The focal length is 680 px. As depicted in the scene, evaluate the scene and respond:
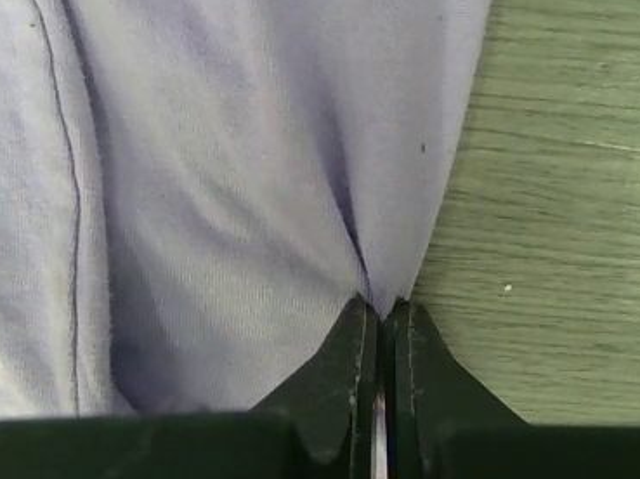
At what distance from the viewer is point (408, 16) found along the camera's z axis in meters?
0.128

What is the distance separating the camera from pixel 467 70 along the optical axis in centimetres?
13.0

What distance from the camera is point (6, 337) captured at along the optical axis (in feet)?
0.543

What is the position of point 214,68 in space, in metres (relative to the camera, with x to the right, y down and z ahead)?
(-0.021, -0.034, 0.138)

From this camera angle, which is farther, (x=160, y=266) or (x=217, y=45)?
(x=160, y=266)

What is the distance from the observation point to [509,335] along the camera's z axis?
15.3cm

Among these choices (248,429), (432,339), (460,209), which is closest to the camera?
(248,429)

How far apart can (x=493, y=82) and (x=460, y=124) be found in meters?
0.011

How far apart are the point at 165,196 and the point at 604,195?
94 mm

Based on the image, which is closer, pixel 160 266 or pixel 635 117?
pixel 635 117

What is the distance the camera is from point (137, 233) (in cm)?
15.6

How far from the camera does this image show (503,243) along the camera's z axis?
146 mm

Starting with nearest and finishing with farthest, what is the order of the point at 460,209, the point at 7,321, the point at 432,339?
the point at 432,339, the point at 460,209, the point at 7,321

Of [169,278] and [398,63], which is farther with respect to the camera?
[169,278]

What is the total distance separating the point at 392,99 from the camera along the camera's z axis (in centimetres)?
13.3

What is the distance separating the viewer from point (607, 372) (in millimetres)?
152

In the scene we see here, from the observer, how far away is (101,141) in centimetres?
15.0

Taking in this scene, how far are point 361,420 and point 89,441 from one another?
6.6 centimetres

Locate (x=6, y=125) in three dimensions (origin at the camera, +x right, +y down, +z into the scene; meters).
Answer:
(-0.066, -0.024, 0.153)

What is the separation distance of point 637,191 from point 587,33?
3.5 cm

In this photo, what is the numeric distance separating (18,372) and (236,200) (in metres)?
0.069

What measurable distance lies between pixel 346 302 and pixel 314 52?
52 mm

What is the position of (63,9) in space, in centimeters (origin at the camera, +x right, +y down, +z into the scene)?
(-5.0, -4.6, 14.1)
